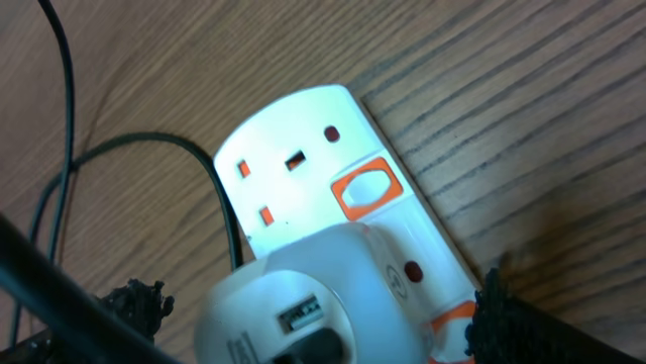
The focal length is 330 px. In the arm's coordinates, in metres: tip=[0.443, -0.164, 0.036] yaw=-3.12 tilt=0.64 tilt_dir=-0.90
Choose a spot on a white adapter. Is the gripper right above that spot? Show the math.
White adapter: pixel (293, 302)
Going straight down, the gripper lands at: (319, 300)
Error right in the image ≈ -0.002 m
Error up in the image ≈ 0.002 m
Image right, in the arm's axes = (cos(yaw), sin(yaw)) = (cos(-3.12), sin(-3.12)) = (-1.000, -0.022)
Image up, in the arm's axes = (-sin(yaw), cos(yaw)) = (0.022, -1.000)
Move = error right × image right + error up × image up = -0.002 × (-1.000, -0.022) + 0.002 × (0.022, -1.000) = (0.002, -0.002) m
Target = tip + move = (0.443, -0.164) + (0.002, -0.002) = (0.445, -0.166) m
Length of the move = √(0.002² + (-0.002)²) = 0.003 m
Lined up (within 0.02 m)? 0.003 < 0.02, so yes
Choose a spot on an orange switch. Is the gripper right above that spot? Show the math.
Orange switch: pixel (364, 192)
Going straight down, the gripper lands at: (319, 300)
Error right in the image ≈ 0.007 m
Error up in the image ≈ 0.032 m
Image right, in the arm's axes = (cos(yaw), sin(yaw)) = (cos(-3.12), sin(-3.12)) = (-1.000, -0.022)
Image up, in the arm's axes = (-sin(yaw), cos(yaw)) = (0.022, -1.000)
Move = error right × image right + error up × image up = 0.007 × (-1.000, -0.022) + 0.032 × (0.022, -1.000) = (-0.006, -0.032) m
Target = tip + move = (0.443, -0.164) + (-0.006, -0.032) = (0.437, -0.196) m
Length of the move = √((-0.006)² + (-0.032)²) = 0.033 m
Lined up (within 0.02 m)? 0.033 ≥ 0.02, so no
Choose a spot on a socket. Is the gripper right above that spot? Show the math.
Socket: pixel (302, 120)
Going straight down, the gripper lands at: (319, 300)
Error right in the image ≈ -0.018 m
Error up in the image ≈ 0.059 m
Image right, in the arm's axes = (cos(yaw), sin(yaw)) = (cos(-3.12), sin(-3.12)) = (-1.000, -0.022)
Image up, in the arm's axes = (-sin(yaw), cos(yaw)) = (0.022, -1.000)
Move = error right × image right + error up × image up = -0.018 × (-1.000, -0.022) + 0.059 × (0.022, -1.000) = (0.019, -0.059) m
Target = tip + move = (0.443, -0.164) + (0.019, -0.059) = (0.462, -0.223) m
Length of the move = √(0.019² + (-0.059)²) = 0.062 m
Lined up (within 0.02 m)? 0.062 ≥ 0.02, so no
